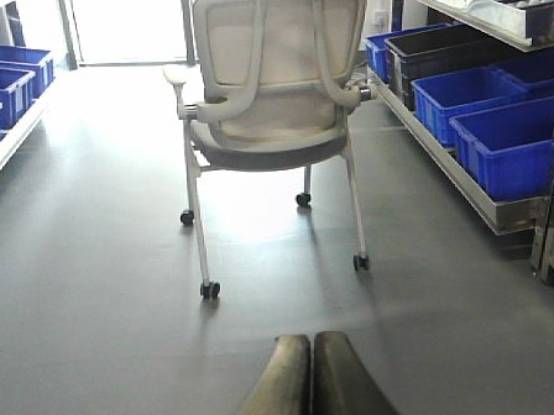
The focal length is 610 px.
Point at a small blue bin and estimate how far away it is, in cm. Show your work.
Position in the image: (435, 92)
Edge pixels: (420, 122), (497, 72)
Size in the image = sqrt((497 - 420)^2 + (122 - 72)^2) = 92 px
Physical size: about 35.9 cm
Distance = focal length * physical size / size in the image = 610 * 35.9 / 92 = 238.0 cm
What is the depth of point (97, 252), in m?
2.092
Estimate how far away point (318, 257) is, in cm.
201.4
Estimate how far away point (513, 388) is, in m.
1.451
